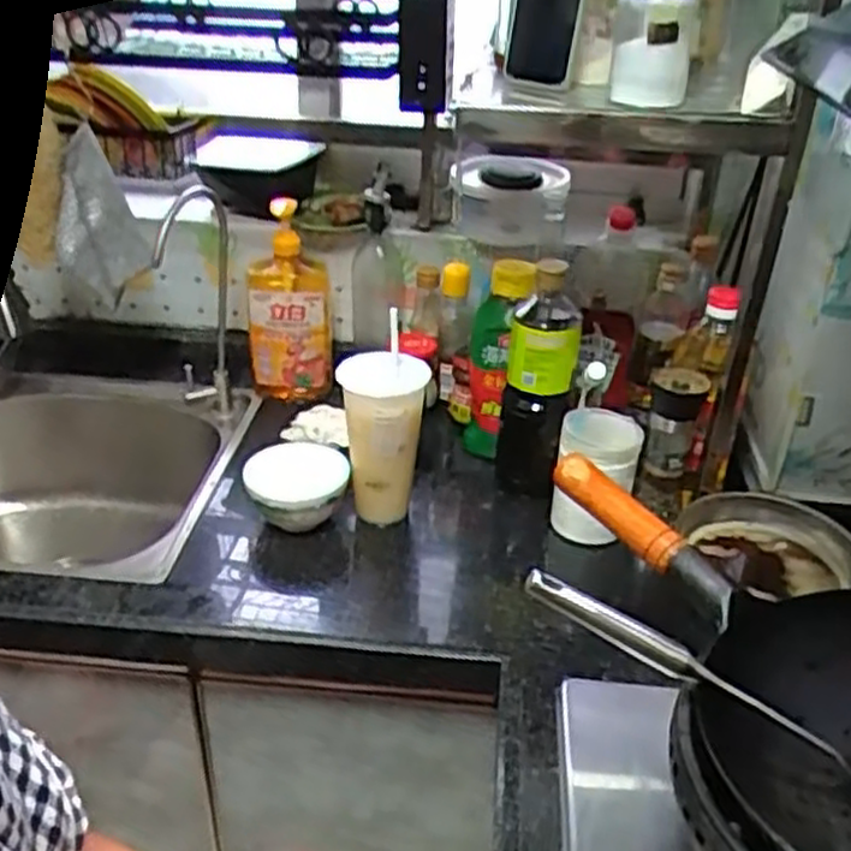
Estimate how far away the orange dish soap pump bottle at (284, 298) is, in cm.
115.5
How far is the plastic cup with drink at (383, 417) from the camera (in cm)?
95.3
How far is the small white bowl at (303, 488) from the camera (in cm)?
96.3
